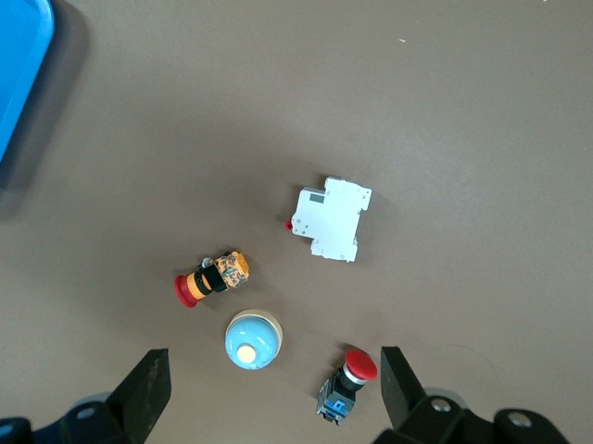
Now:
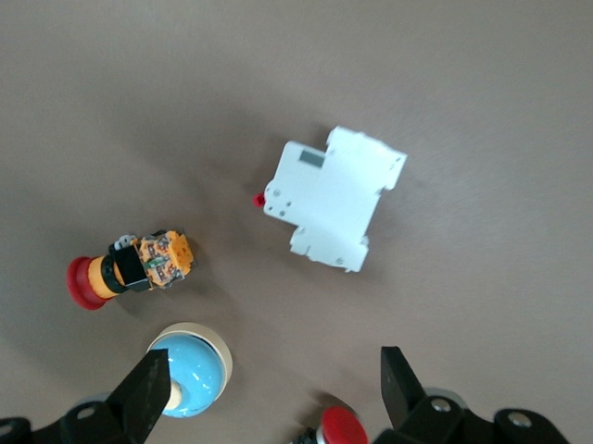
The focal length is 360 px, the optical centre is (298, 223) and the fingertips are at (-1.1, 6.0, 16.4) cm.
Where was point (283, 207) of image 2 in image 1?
[304, 229]
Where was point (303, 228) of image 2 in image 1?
[317, 240]
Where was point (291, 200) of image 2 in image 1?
[307, 224]
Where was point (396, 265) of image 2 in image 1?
[378, 253]
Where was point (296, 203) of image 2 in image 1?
[311, 225]
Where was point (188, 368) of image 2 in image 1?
[256, 336]
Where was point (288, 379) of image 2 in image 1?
[320, 338]
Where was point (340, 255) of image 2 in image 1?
[342, 253]
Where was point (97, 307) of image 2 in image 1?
[193, 305]
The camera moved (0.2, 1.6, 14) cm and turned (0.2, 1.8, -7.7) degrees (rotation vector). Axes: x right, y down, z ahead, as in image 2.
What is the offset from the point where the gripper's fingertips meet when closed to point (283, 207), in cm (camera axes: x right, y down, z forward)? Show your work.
Match in image 1: (304, 229)
Lens distortion: small
Without the rotation = (304, 229) rotated by (-0.2, -1.8, 7.7) degrees = (292, 230)
Shift in y = 230 - 207 = 23 px
Pixels from centre = 230 - 223 = 7 px
Depth = (focal length × move down - pixels from centre × move ahead) / shift = (360 × 1.6 - 7 × 14) / 23 = (576 - 98) / 23 = 478 / 23 = 20.8 cm
Right of the camera = (x - centre x) × depth / focal length = (283 - 298) × 20.8 / 360 = -0.9 cm
Down from the camera = (y - centre y) × depth / focal length = (207 - 223) × 20.8 / 360 = -0.9 cm
From the fingertips = (right, down, depth) - fingertips = (-0.9, -0.9, 20.8) - (-1.1, 6.0, 16.4) = (0.2, -6.9, 4.4) cm
Between the fingers? no
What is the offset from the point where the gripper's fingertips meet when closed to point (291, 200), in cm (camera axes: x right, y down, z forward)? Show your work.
Match in image 1: (307, 224)
Lens distortion: small
Without the rotation = (307, 224) rotated by (-0.2, -1.8, 7.7) degrees = (295, 226)
Shift in y = 226 - 200 = 26 px
Pixels from centre = 226 - 223 = 3 px
Depth = (focal length × move down - pixels from centre × move ahead) / shift = (360 × 1.6 - 3 × 14) / 26 = (576 - 42) / 26 = 534 / 26 = 20.5 cm
Right of the camera = (x - centre x) × depth / focal length = (291 - 298) × 20.5 / 360 = -0.4 cm
Down from the camera = (y - centre y) × depth / focal length = (200 - 223) × 20.5 / 360 = -1.3 cm
From the fingertips = (right, down, depth) - fingertips = (-0.4, -1.3, 20.5) - (-1.1, 6.0, 16.4) = (0.7, -7.3, 4.1) cm
Between the fingers? no
